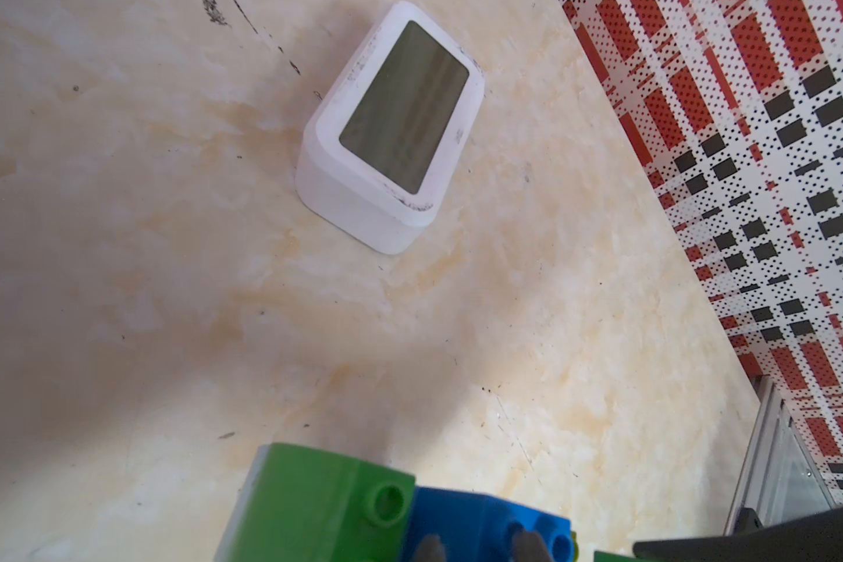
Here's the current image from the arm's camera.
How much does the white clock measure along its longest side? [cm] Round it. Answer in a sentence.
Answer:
At its longest, the white clock measures roughly 14 centimetres.
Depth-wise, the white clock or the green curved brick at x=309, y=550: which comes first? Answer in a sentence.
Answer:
The nearer to the camera, of the white clock and the green curved brick at x=309, y=550, is the green curved brick.
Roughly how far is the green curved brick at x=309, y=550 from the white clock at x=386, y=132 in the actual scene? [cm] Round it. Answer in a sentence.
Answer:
As the crow flies, the green curved brick at x=309, y=550 to the white clock at x=386, y=132 is 19 centimetres.
